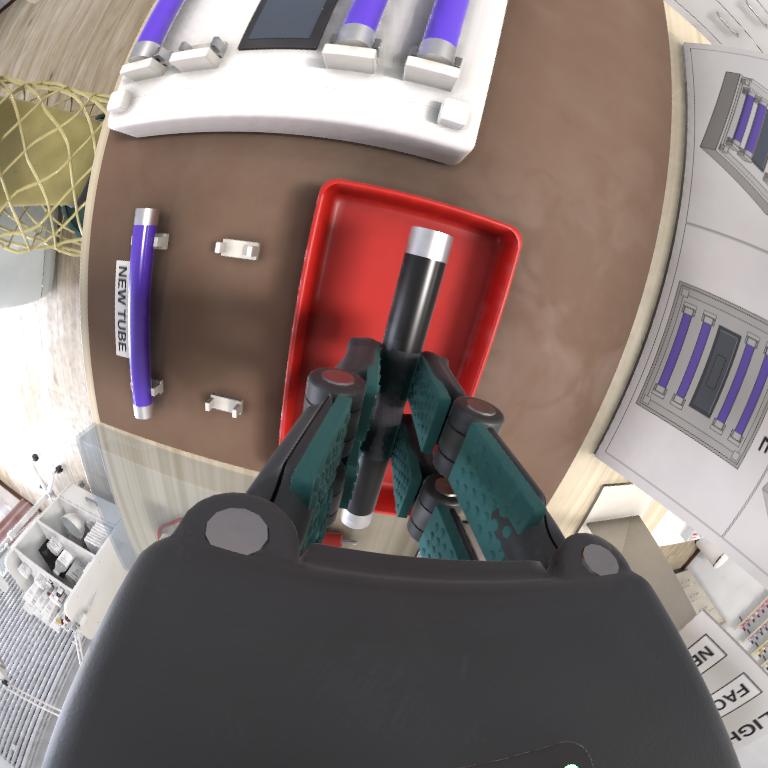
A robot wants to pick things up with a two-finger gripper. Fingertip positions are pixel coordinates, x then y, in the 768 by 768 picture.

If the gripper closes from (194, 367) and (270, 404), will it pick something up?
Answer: No

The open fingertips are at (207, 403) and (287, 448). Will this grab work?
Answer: No

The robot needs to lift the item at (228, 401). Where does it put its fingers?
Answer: [[213, 421], [242, 382]]

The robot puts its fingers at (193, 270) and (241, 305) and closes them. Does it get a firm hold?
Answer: No

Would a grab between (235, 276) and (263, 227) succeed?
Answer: Yes

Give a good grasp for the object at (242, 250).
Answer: [[212, 248], [270, 241]]

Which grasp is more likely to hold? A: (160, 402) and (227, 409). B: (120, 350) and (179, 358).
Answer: B

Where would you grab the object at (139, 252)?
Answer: [[119, 326], [180, 314]]

